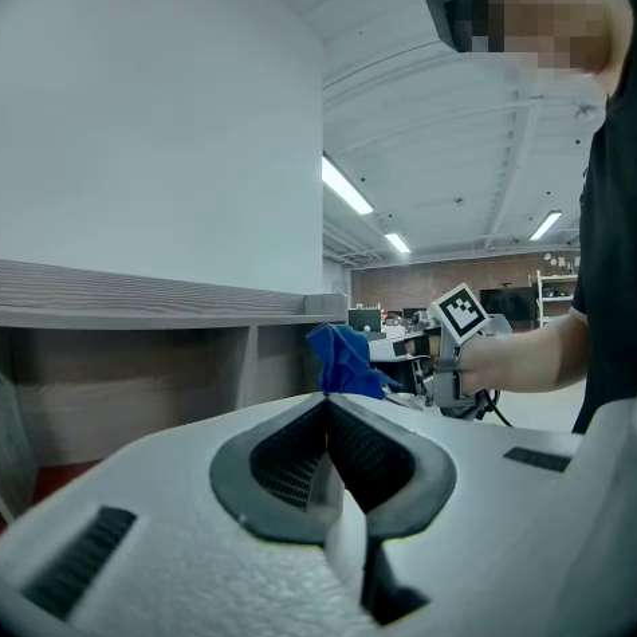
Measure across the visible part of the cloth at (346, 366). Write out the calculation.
Real size ≈ 8.5 cm
Edges: (319, 387), (369, 351)
Size in the image = sqrt((369 - 319)^2 + (387 - 351)^2) = 62 px
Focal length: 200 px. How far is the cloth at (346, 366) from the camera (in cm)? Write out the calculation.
Depth = focal length * real size / size in the image = 200 * 8.5 / 62 = 27.4 cm
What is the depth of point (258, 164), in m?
0.422
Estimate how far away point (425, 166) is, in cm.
205.8
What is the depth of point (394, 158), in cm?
198.8
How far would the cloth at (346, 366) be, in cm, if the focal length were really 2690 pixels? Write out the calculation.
Depth = focal length * real size / size in the image = 2690 * 8.5 / 62 = 368.8 cm
